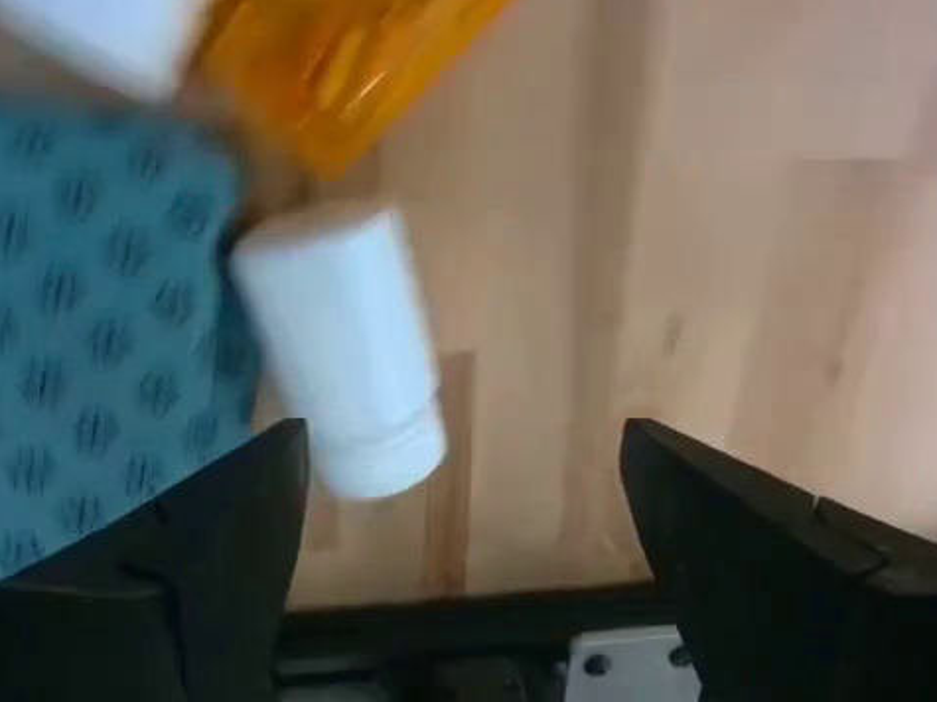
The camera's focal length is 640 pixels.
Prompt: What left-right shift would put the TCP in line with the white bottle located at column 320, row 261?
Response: That's 0.032 metres to the left.

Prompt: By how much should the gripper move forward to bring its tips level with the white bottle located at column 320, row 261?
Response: 0.040 metres along the approach axis.

